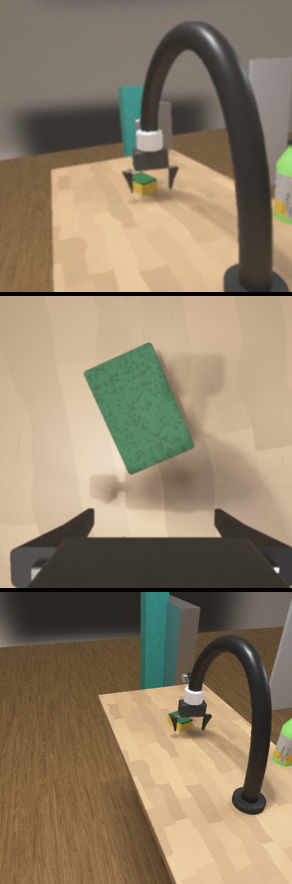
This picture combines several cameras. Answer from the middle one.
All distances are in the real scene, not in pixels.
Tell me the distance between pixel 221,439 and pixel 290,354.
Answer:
roughly 10.2 cm
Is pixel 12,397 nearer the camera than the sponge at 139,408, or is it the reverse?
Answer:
the sponge at 139,408
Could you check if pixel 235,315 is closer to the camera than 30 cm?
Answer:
yes
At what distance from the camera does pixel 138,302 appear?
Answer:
roughly 18.1 cm
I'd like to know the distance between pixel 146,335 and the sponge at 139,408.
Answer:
roughly 8.2 cm
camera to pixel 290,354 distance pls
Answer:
roughly 17.7 cm
